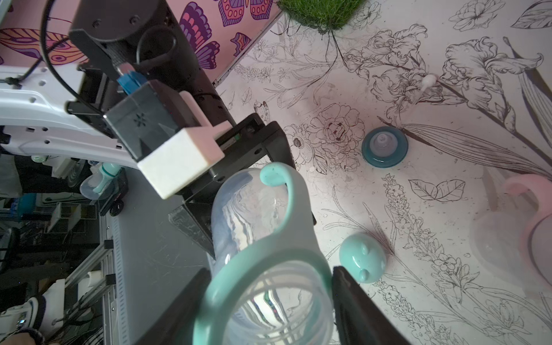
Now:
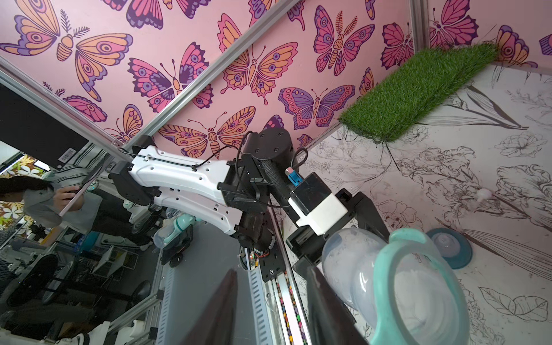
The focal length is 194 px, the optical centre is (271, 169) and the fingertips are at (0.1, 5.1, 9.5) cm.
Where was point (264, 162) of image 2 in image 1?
[111, 47]
